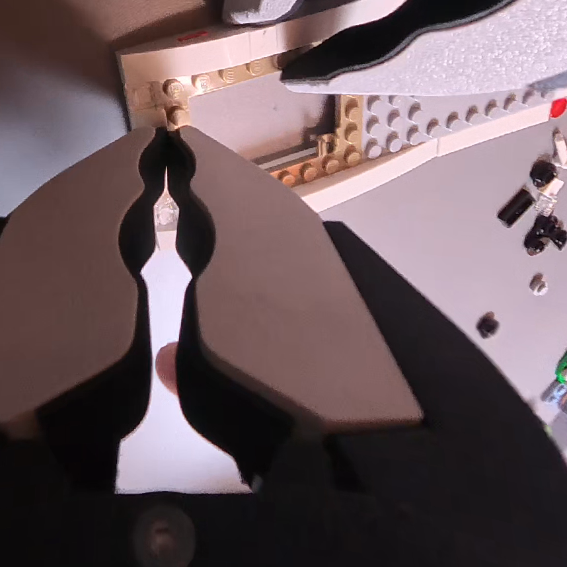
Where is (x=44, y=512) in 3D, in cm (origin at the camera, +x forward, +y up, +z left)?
(5.3, -2.2, 2.4)

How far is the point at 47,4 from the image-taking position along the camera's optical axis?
107 millimetres

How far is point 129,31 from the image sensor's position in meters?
0.121

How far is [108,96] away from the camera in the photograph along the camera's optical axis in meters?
0.129

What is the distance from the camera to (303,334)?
0.080 metres

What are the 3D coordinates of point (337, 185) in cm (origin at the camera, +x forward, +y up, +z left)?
(17.6, 3.3, -1.5)

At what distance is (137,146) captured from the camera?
0.354 feet

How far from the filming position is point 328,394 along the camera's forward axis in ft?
0.242

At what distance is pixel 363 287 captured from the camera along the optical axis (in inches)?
3.48

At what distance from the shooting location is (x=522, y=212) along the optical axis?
0.250 metres

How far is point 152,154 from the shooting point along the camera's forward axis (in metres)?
0.109

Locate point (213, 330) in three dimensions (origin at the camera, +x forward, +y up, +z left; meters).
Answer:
(0.077, -0.006, 0.011)
